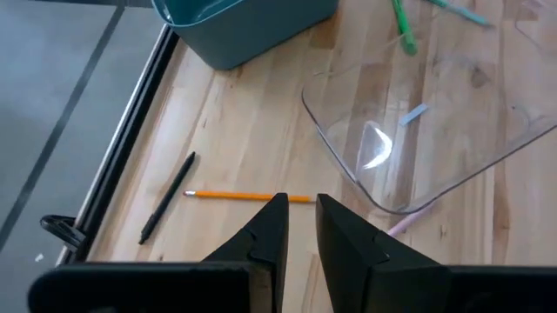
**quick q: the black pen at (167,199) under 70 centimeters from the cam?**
yes

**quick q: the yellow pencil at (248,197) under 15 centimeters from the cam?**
no

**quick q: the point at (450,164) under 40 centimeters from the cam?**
yes

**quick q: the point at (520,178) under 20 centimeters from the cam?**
no

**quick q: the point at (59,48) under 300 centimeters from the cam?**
yes

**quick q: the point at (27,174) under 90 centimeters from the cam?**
no

